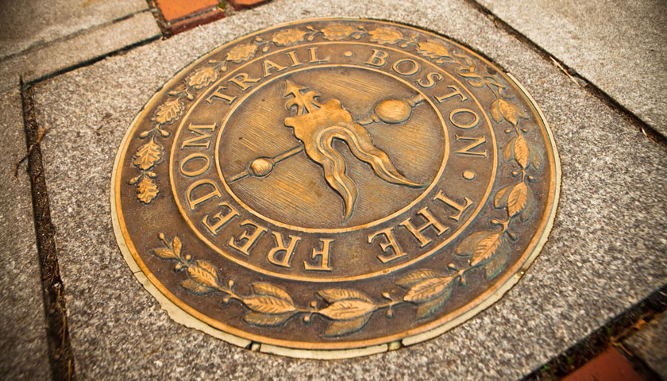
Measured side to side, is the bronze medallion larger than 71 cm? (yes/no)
no
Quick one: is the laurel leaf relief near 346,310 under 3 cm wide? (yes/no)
no
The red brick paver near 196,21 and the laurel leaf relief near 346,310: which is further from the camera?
the red brick paver
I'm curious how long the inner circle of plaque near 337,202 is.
34.5 cm
